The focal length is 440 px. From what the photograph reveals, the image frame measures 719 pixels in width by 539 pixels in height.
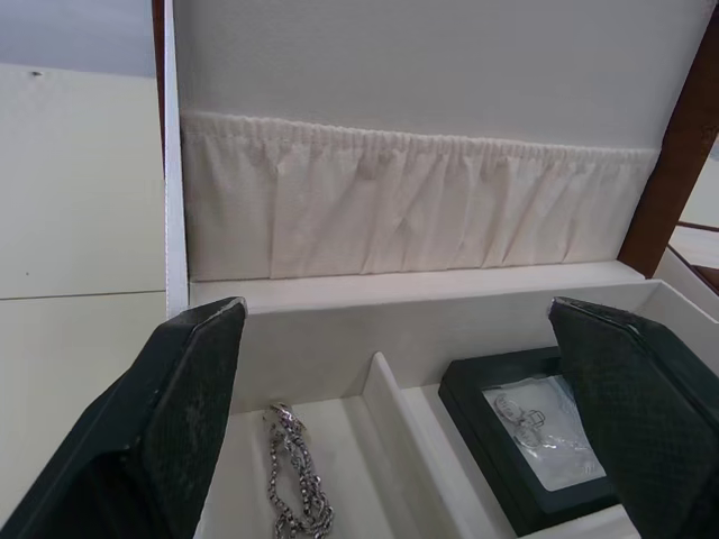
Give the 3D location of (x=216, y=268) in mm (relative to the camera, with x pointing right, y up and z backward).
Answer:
(-50, 0, -157)

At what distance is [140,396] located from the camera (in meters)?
0.061

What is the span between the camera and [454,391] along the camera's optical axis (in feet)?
0.622

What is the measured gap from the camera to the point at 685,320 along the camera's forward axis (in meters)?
0.203

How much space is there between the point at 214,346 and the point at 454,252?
0.131 m

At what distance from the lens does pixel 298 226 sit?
0.528 feet

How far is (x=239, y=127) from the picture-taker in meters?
0.141

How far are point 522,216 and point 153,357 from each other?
16.9 cm

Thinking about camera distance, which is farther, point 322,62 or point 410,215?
point 410,215

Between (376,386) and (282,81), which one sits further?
(376,386)

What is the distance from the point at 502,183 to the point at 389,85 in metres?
0.065

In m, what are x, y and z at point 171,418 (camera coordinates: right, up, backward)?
(-0.027, -0.021, -0.063)

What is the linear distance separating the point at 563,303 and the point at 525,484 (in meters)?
0.089

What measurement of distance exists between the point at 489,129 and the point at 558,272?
8.5cm

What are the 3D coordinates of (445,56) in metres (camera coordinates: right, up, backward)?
(0.031, 0.075, -0.155)

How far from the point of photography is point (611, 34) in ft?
0.567

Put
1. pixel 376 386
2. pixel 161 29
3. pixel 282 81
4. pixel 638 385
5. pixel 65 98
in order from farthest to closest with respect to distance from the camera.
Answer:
1. pixel 65 98
2. pixel 376 386
3. pixel 282 81
4. pixel 161 29
5. pixel 638 385

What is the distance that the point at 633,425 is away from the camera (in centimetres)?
7.2

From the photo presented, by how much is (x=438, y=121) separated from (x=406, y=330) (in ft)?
0.262

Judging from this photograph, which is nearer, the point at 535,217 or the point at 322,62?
the point at 322,62

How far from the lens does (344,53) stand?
0.469 ft

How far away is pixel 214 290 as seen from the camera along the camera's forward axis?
0.519 ft

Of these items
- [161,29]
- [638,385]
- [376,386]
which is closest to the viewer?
[638,385]
